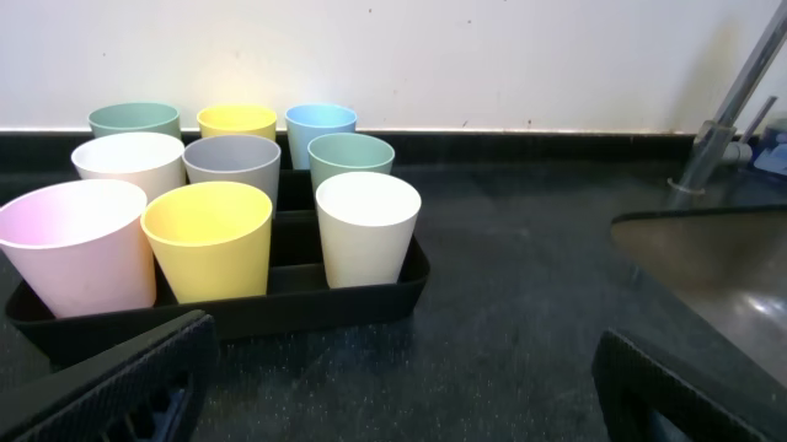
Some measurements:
Which of the pink cup located at [75, 246] and the white cup located at [367, 201] is at the front, depth-wise?

The pink cup is nearer the lens.

If you stretched a string from the black tray located at [301, 306] straight to the pink cup located at [75, 246], how long would it be?

About 5.2 inches apart.

Looking at this photo, is the green cup located at [342, 152] or the black tray located at [301, 306] farther from where the picture was taken?

The green cup.

